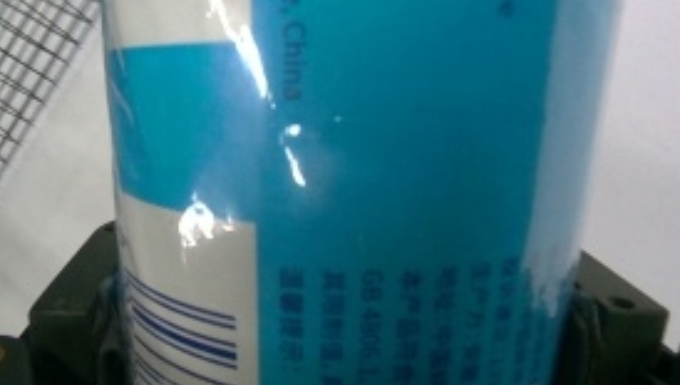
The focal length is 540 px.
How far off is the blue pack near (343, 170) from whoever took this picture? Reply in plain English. In this image, the depth of the blue pack near (343, 170) is roughly 0.053 metres.
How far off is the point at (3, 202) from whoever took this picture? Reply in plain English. In this image, the depth of the point at (3, 202) is roughly 0.273 metres.
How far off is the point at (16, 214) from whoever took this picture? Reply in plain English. In this image, the depth of the point at (16, 214) is roughly 0.269 metres.
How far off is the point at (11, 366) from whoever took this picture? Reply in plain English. In this image, the depth of the point at (11, 366) is roughly 0.060 metres.
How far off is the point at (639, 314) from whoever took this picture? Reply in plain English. In this image, the depth of the point at (639, 314) is roughly 0.076 metres.
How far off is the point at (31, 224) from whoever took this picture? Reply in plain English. In this image, the depth of the point at (31, 224) is roughly 0.265 metres.
